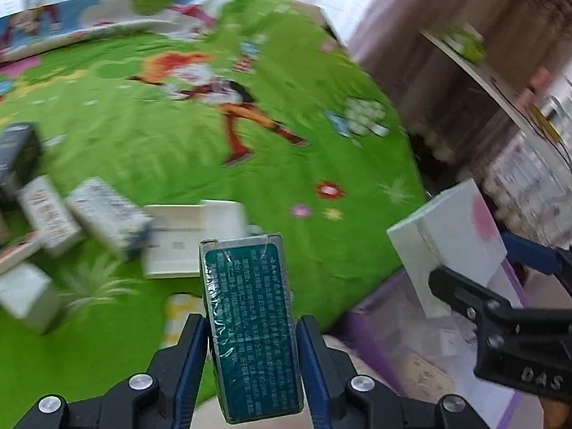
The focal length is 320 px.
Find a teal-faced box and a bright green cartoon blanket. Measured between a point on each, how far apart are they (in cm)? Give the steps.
Teal-faced box: pixel (253, 347), depth ≈ 10.5 cm
Bright green cartoon blanket: pixel (242, 103), depth ≈ 38.0 cm
Difference in the image plane ≈ 21.5 cm
Depth difference = 38.0 - 10.5 = 27.5 cm
Total distance = √(difference in the image plane² + depth difference²) = √(21.5² + 27.5²) = 34.9 cm
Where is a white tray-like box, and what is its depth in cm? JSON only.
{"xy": [179, 227], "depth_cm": 26.4}
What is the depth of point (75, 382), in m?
0.184
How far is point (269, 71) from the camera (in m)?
0.399
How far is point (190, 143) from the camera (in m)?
0.321
